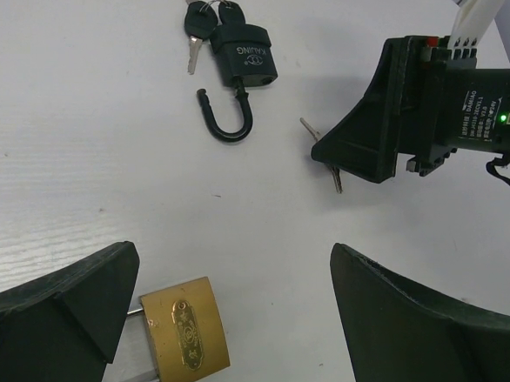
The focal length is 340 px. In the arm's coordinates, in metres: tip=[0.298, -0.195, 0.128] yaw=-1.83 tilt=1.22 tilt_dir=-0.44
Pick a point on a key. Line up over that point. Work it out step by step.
Key: pixel (201, 19)
Going straight down, the gripper lands at: (168, 272)
Offset right in the picture ~ 0.008 m
Offset up in the picture ~ 0.223 m
Picture right, in the arm's axes = (cos(yaw), sin(yaw)) = (cos(-1.83), sin(-1.83)) = (-0.256, -0.967)
Picture up, in the arm's axes = (-sin(yaw), cos(yaw)) = (0.967, -0.256)
Move = offset right * picture right + offset up * picture up = 0.008 * (-0.256, -0.967) + 0.223 * (0.967, -0.256) = (0.214, -0.065) m
Goal = tip + move = (0.298, -0.195) + (0.214, -0.065) = (0.512, -0.260) m
Length of the move = sqrt(0.214**2 + (-0.065)**2) = 0.224 m
Lined up already (within 0.02 m)? 0.224 >= 0.02, so no
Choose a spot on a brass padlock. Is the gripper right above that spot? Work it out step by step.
Brass padlock: pixel (184, 324)
Going straight down, the gripper lands at: (168, 272)
Offset right in the picture ~ 0.009 m
Offset up in the picture ~ -0.036 m
Picture right, in the arm's axes = (cos(yaw), sin(yaw)) = (cos(-1.83), sin(-1.83)) = (-0.256, -0.967)
Picture up, in the arm's axes = (-sin(yaw), cos(yaw)) = (0.967, -0.256)
Move = offset right * picture right + offset up * picture up = 0.009 * (-0.256, -0.967) + (-0.036) * (0.967, -0.256) = (-0.037, 0.001) m
Goal = tip + move = (0.298, -0.195) + (-0.037, 0.001) = (0.261, -0.194) m
Length of the move = sqrt((-0.037)**2 + 0.001**2) = 0.037 m
Lined up (within 0.02 m)? 0.037 >= 0.02, so no
